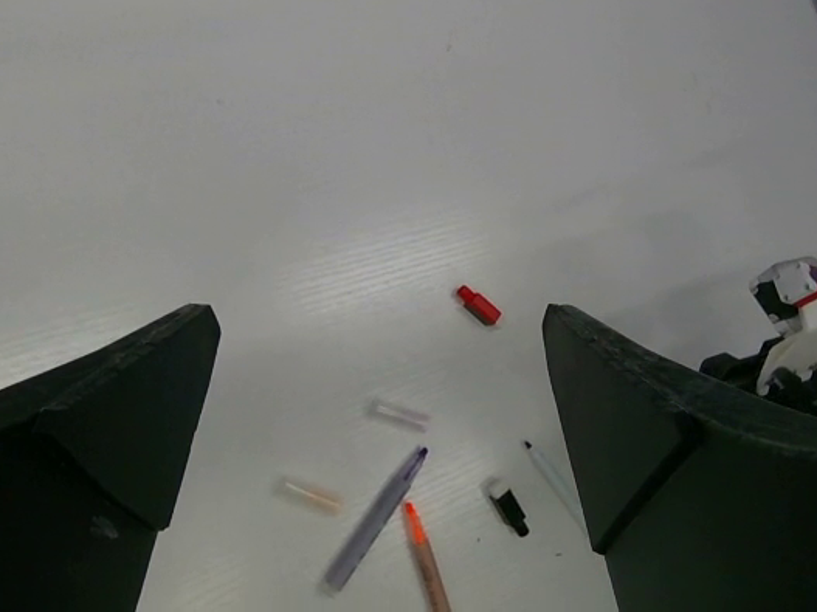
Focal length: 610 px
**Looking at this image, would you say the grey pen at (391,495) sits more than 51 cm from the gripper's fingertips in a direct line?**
no

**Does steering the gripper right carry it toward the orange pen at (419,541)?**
yes

